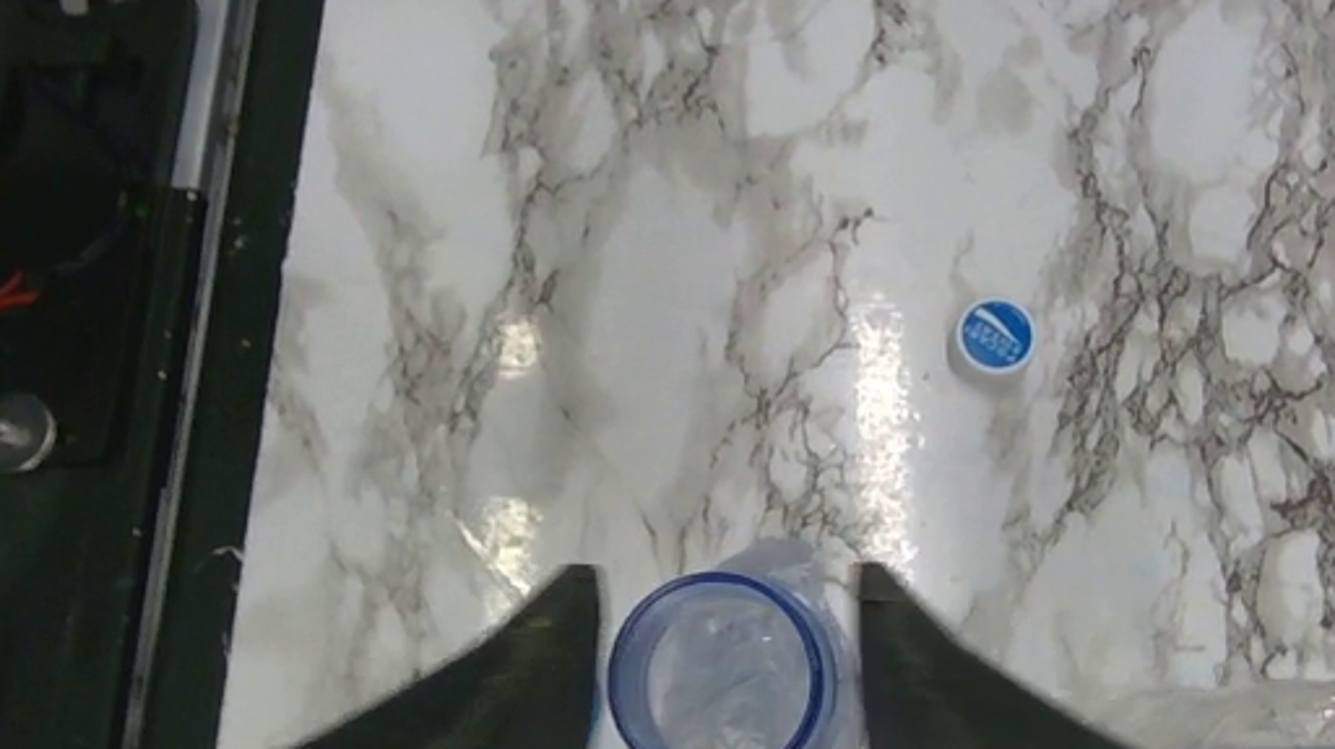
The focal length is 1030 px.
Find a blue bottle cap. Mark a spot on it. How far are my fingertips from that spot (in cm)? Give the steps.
Where the fingertips would meet: at (724, 590), depth ~ 14.9 cm
Blue bottle cap: at (995, 344), depth ~ 35.5 cm
Forward = object depth - fingertip depth = 35.5 - 14.9 = 20.6 cm
Right of the fingertips ~ 8.5 cm
Down from the fingertips ~ -5.8 cm
Total distance = sqrt(forward**2 + right**2 + down**2) = sqrt(20.6**2 + 8.5**2 + (-5.8)**2) = 23.0 cm
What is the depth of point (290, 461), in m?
0.37
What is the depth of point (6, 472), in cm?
36.3
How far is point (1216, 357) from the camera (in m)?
0.37
